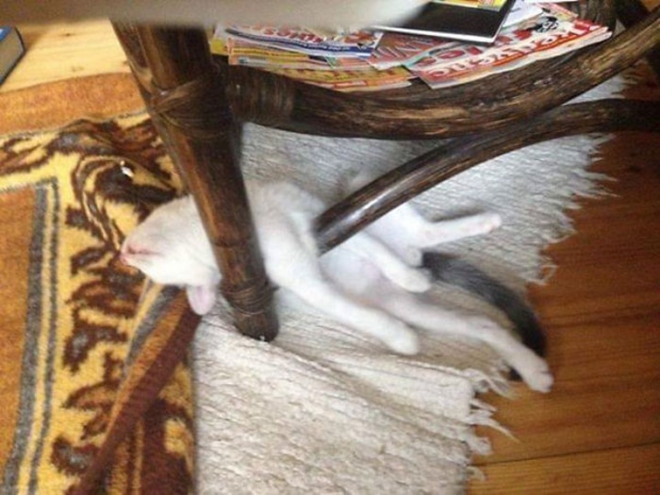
Work out whether the magazine at <309, 41> or the curved wooden table leg at <205, 156> is the more distant one. Answer in a sentence.
Out of the magazine at <309, 41> and the curved wooden table leg at <205, 156>, the one further from the camera is the magazine.
Is the sleeping cat at <339, 275> less than 3 metres away from where the picture was taken? Return a boolean.
true
depth from camera for point <1, 359>
Tell me briefly.
The camera is separated from point <1, 359> by 1.35 metres.
